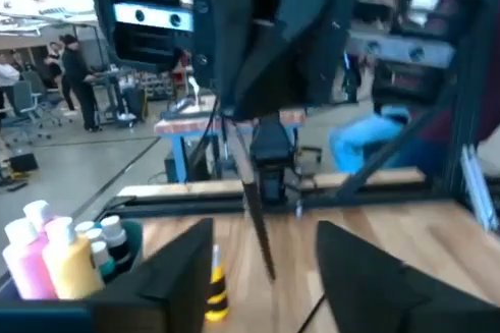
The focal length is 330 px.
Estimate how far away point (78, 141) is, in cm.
519.3
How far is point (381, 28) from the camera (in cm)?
15.7
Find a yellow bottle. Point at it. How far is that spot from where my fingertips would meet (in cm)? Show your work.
Where the fingertips would meet: at (269, 240), depth ≈ 11.0 cm
Yellow bottle: at (75, 276), depth ≈ 36.9 cm
Ahead = object depth − fingertip depth = 36.9 − 11.0 = 25.9 cm
Right of the fingertips ≈ -19.4 cm
Down from the fingertips ≈ 8.6 cm
Total distance = √(ahead² + right² + down²) = √(25.9² + (-19.4)² + 8.6²) = 33.5 cm
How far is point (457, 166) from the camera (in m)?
0.625
